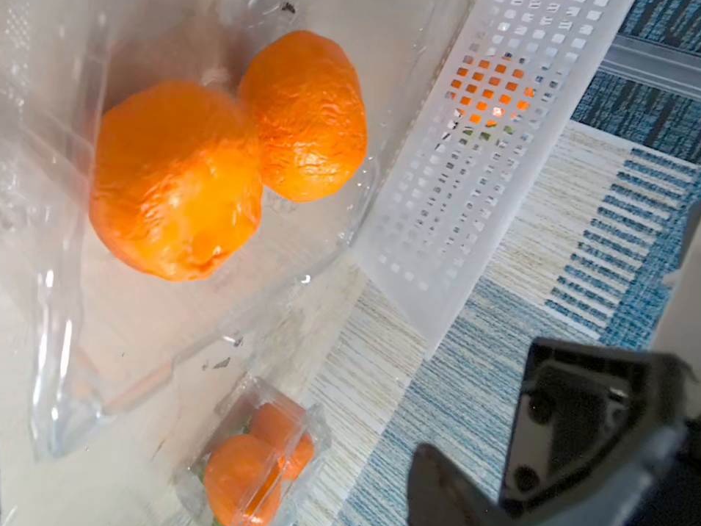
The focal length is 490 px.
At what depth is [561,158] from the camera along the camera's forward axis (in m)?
0.709

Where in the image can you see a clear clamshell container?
(135,361)

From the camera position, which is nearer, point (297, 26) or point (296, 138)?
point (296, 138)

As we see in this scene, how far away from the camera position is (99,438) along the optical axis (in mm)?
241

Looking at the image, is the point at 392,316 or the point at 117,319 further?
the point at 392,316

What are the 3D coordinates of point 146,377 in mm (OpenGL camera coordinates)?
(-107, -57, -252)

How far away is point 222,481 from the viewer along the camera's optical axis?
40.1 centimetres

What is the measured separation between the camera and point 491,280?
2.374ft

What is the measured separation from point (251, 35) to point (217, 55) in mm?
21

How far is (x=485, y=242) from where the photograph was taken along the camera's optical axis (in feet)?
1.439

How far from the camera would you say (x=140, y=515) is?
357 mm

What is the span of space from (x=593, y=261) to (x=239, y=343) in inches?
19.40

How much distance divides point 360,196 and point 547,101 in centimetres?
15.5

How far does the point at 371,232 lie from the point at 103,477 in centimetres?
30.9

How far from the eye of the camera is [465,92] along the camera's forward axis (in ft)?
1.504

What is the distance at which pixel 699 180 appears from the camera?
679 mm

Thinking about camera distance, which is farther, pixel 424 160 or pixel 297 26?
pixel 424 160

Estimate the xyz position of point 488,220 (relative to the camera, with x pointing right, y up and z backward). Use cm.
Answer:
(10.4, 3.5, -44.1)
